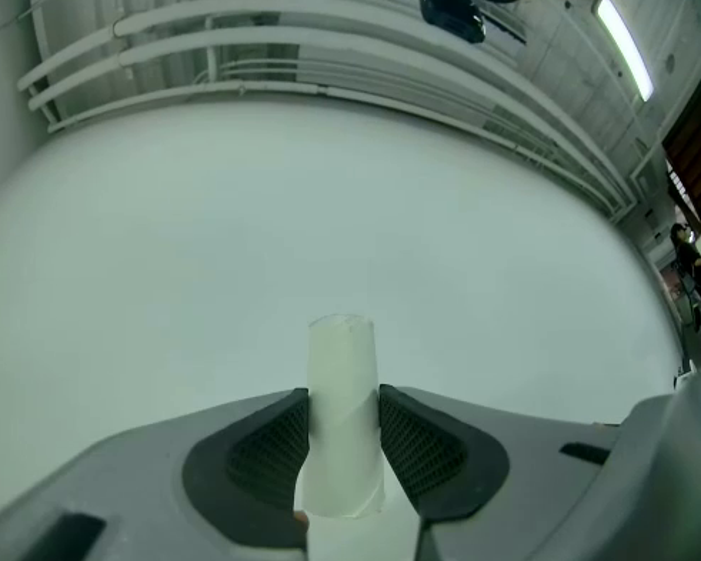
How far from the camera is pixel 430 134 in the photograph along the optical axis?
101.2 centimetres

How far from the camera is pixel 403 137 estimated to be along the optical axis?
93.4 centimetres

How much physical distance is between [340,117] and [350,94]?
152 millimetres

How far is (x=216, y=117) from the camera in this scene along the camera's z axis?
0.73 meters

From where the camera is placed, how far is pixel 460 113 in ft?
3.59

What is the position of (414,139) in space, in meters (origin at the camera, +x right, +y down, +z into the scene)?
(0.330, -0.705, 0.953)

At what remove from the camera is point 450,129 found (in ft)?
3.57

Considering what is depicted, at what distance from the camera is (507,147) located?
3.839 ft

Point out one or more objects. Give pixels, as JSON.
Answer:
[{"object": "tube", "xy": [343, 408]}]

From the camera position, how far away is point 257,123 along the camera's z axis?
0.76 m

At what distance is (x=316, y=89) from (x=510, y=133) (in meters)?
1.37

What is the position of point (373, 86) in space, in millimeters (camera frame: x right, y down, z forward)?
(143, -1061, 945)

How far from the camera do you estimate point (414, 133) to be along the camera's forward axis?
3.209 feet
